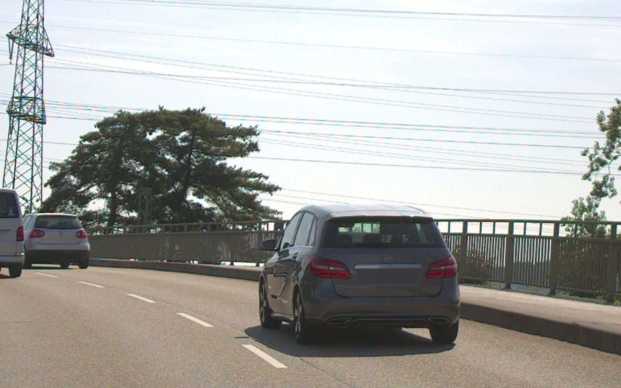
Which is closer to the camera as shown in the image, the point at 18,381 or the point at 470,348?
the point at 18,381

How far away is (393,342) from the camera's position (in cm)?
2086

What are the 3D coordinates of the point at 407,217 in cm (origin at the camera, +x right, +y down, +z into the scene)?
(101, 24, 1973)

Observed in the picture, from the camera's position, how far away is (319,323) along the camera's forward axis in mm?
20300

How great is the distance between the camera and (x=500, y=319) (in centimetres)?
2422

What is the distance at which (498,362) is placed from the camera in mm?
18485

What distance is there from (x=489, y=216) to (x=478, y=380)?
18605 millimetres

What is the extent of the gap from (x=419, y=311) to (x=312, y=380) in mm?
3160

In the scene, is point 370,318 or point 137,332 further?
point 137,332

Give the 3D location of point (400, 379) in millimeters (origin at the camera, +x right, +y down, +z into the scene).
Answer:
(795, 1622, 16605)

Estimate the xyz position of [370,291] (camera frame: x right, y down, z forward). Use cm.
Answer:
(62, 100, 1945)

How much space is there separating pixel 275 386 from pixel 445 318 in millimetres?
4011

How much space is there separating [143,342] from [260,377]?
13.6 feet

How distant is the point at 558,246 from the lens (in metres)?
31.6

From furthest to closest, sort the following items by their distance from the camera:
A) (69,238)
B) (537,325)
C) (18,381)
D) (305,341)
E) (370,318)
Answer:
(69,238) > (537,325) > (305,341) > (370,318) > (18,381)

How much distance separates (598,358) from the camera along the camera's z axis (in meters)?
19.0

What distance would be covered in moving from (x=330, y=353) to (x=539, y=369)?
2611 millimetres

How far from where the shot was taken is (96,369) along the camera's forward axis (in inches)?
683

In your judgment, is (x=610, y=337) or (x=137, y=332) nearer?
(x=610, y=337)

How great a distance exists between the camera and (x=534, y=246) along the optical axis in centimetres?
3268

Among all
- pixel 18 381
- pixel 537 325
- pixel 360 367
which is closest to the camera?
pixel 18 381

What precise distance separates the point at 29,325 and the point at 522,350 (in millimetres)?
6551

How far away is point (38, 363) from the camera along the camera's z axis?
18.0m
